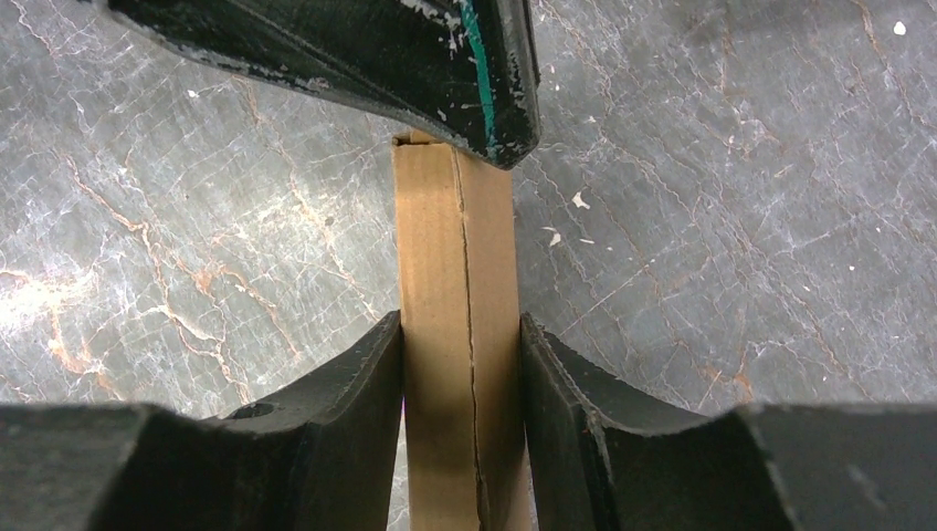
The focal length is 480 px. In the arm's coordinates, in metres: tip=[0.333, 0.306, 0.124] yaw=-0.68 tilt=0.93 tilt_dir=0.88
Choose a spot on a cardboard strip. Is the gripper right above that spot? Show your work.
Cardboard strip: pixel (456, 259)
Going straight down, the gripper lands at: (461, 320)
Error right in the image ≈ -0.001 m
Error up in the image ≈ 0.017 m
Image right, in the arm's axes = (cos(yaw), sin(yaw)) = (cos(-0.68), sin(-0.68)) = (0.778, -0.629)
Image up, in the arm's axes = (-sin(yaw), cos(yaw)) = (0.629, 0.778)
Move = error right · image right + error up · image up = -0.001 · (0.778, -0.629) + 0.017 · (0.629, 0.778) = (0.010, 0.014) m
Target = tip + move = (0.333, 0.306) + (0.010, 0.014) = (0.343, 0.320) m
Distance to move = √(0.010² + 0.014²) = 0.017 m
Lined up (within 0.02 m)? 0.017 < 0.02, so yes
